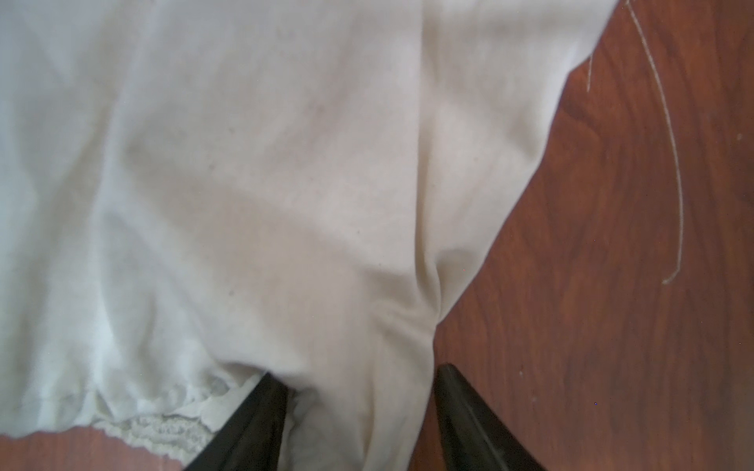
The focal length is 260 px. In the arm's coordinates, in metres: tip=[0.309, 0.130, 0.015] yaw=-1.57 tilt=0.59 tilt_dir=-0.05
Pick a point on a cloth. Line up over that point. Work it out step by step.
Cloth: at (268, 167)
Spot straight below the gripper: (365, 382)
Error right in the picture ~ -0.034 m
Error up in the picture ~ 0.069 m
Picture right, in the arm's axes = (cos(yaw), sin(yaw)) = (cos(-1.57), sin(-1.57)) = (0.001, -1.000)
Picture up, in the arm's axes = (-sin(yaw), cos(yaw)) = (1.000, 0.001)
Move = error right * picture right + error up * picture up = -0.034 * (0.001, -1.000) + 0.069 * (1.000, 0.001) = (0.069, 0.034) m
New position = tip + move = (0.309, 0.130) + (0.069, 0.034) = (0.378, 0.164) m
Length of the move = sqrt(0.069**2 + 0.034**2) = 0.077 m
Lined up before the move (within 0.02 m)? 0.077 >= 0.02, so no
